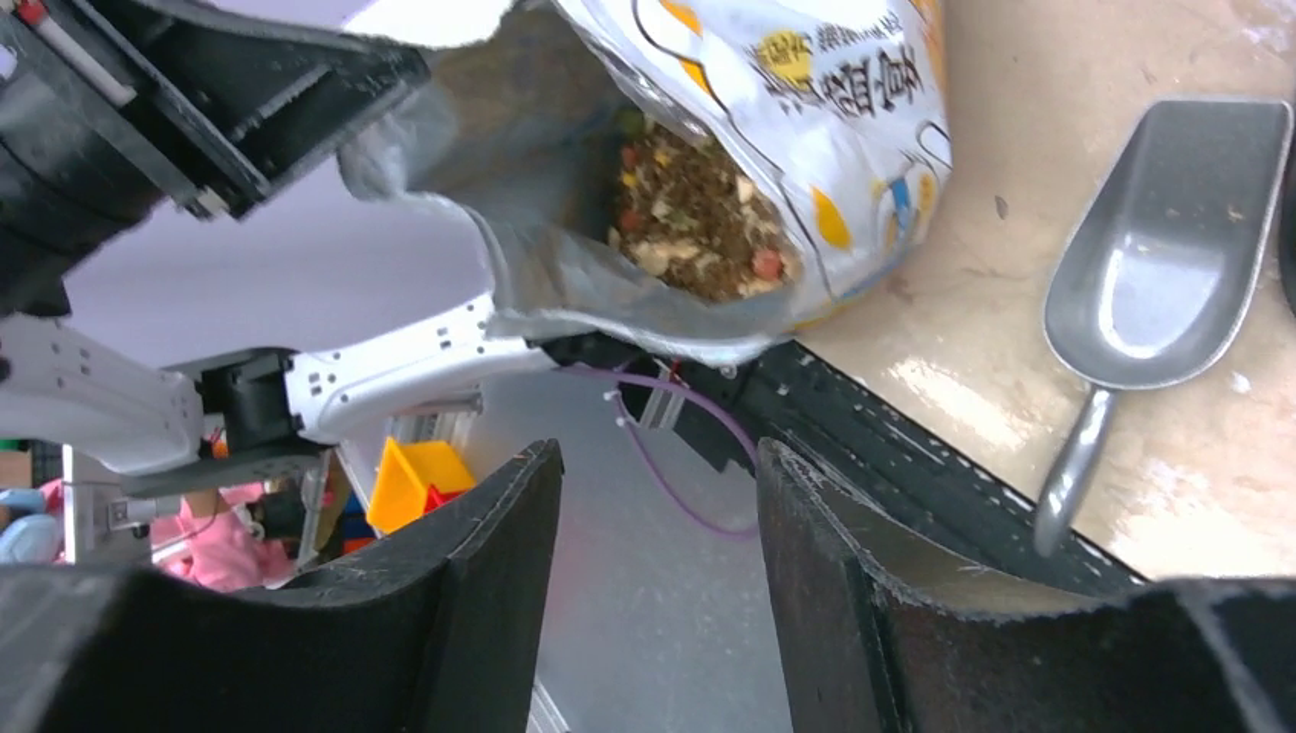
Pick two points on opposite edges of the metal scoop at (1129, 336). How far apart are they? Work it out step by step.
True size ≈ 22.9 cm
Edge pixels: (1036, 545), (1237, 99)
Size in the image = √((1237 − 1036)² + (545 − 99)²) = 489 px
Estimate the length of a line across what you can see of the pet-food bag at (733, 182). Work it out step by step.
True size ≈ 26.1 cm
Edge pixels: (347, 182), (945, 182)
Size in the image = 945 − 347 = 598 px
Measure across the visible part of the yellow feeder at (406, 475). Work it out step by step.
True size ≈ 12.4 cm
Edge pixels: (373, 495), (453, 449)
Size in the image = √((453 − 373)² + (495 − 449)²) = 92 px
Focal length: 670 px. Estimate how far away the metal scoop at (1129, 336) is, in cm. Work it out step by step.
Distance = focal length × true size / size in the image = 670 × 22.9 / 489 = 31.4 cm
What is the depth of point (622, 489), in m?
0.641
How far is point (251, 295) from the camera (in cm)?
63.6
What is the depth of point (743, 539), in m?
0.534
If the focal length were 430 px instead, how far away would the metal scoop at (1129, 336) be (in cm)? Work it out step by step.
Distance = focal length × true size / size in the image = 430 × 22.9 / 489 = 20.1 cm
